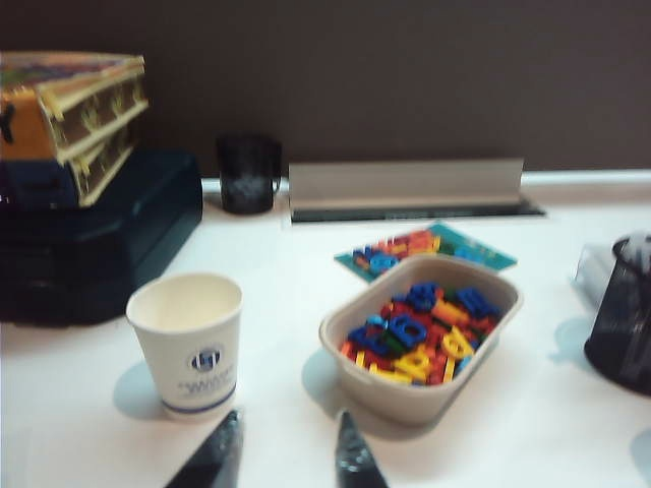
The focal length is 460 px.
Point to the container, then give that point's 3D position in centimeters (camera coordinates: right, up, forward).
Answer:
(623,314), at (22.4, -5.4, 36.1)

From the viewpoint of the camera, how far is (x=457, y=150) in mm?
739

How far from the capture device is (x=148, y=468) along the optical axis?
29.5 cm

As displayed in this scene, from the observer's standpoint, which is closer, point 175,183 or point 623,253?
point 623,253

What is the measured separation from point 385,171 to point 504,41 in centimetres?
24.8

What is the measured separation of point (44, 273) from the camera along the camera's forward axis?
15.49 inches

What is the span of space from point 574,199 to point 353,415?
0.577m

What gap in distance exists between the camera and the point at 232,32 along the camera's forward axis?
0.617 m

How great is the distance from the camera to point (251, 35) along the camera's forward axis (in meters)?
0.622

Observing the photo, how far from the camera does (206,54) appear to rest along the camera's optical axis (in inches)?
24.65

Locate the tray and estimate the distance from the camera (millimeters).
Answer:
(352,341), 368 millimeters

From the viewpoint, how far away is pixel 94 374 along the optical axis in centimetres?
36.8

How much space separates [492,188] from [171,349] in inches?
23.30

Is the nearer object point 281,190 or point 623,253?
point 623,253

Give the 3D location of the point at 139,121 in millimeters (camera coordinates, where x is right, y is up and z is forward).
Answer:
(-274, 175, 655)

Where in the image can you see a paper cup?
(189, 345)

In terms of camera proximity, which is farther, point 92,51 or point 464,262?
point 92,51

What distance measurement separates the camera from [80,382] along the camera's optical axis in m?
0.359

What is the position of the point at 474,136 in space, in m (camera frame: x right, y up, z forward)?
(0.222, 0.171, 0.731)

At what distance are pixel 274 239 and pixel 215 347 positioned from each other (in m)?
0.300
